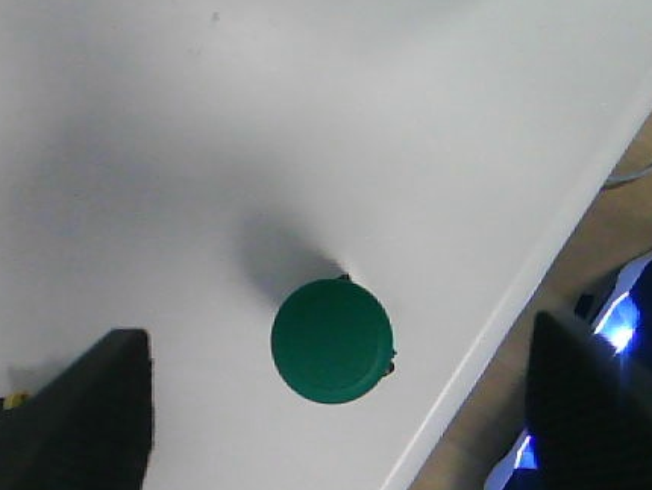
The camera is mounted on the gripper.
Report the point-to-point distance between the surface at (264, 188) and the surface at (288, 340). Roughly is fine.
approx 10 centimeters

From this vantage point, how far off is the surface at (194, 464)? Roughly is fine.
That's 31 centimeters.

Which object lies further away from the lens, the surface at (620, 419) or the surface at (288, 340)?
I'd go with the surface at (288, 340).

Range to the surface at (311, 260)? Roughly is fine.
It's 31 centimeters away.

